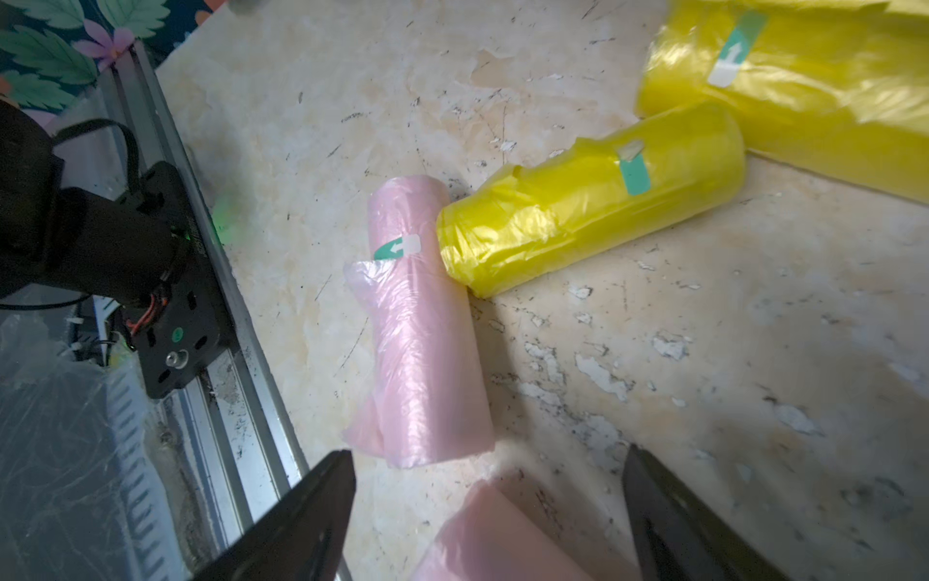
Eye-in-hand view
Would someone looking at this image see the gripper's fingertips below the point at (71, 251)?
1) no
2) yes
2
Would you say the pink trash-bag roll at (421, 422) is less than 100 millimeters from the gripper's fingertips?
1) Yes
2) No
1
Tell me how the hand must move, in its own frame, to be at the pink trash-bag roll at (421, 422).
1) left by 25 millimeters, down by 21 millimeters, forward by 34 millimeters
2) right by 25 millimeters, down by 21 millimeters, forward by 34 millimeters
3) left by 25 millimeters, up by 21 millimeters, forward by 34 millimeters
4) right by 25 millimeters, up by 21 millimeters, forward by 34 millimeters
1
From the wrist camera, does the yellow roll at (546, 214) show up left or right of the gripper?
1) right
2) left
1
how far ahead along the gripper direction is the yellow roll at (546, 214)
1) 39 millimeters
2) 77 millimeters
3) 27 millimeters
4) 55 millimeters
2
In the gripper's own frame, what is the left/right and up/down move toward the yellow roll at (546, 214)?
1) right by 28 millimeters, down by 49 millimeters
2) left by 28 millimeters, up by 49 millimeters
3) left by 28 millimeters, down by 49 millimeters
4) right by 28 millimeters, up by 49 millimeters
4
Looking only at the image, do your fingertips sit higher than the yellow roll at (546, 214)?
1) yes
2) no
2
